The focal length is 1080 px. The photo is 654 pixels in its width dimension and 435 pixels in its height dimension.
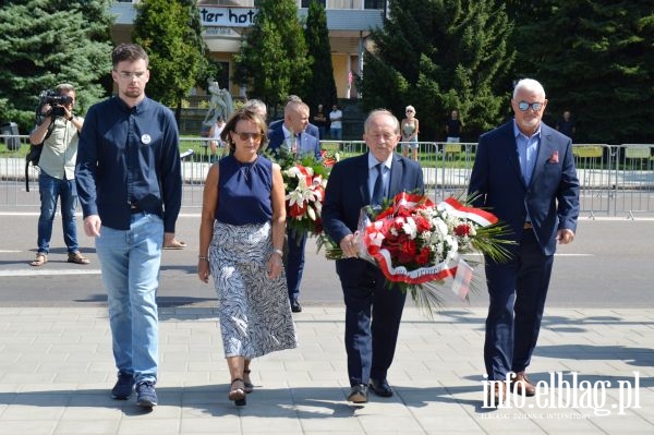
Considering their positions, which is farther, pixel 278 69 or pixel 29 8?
pixel 278 69

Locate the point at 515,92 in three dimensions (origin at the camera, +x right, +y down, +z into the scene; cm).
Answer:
(121, -80, 694)

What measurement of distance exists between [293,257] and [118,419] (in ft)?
12.6

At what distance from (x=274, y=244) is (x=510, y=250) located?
4.94ft

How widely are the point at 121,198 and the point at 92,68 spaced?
34.2 m

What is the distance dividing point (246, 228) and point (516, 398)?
2040 mm

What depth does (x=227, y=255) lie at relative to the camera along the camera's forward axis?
6.81 meters

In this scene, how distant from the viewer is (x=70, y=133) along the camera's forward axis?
1261 centimetres

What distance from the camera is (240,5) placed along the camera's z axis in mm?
57531

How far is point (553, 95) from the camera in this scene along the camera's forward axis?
1553 inches

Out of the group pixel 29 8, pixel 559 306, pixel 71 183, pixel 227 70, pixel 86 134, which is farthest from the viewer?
pixel 227 70

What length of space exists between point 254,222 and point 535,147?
189 centimetres

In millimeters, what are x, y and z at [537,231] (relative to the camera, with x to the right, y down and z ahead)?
(1346, 90, 6906)

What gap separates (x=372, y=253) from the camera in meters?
6.43

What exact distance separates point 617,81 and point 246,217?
33688mm

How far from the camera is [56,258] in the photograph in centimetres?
1336

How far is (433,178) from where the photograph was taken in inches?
808

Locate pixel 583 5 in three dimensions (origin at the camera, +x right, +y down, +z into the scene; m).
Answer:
(9.21, -7.59, 38.81)

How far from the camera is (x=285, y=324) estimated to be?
23.0 ft

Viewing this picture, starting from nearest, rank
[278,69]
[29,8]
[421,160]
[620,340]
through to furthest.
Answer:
[620,340]
[421,160]
[29,8]
[278,69]

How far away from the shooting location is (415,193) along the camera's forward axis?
6.75m

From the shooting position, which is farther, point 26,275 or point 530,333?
point 26,275

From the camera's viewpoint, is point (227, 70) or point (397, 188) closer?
point (397, 188)
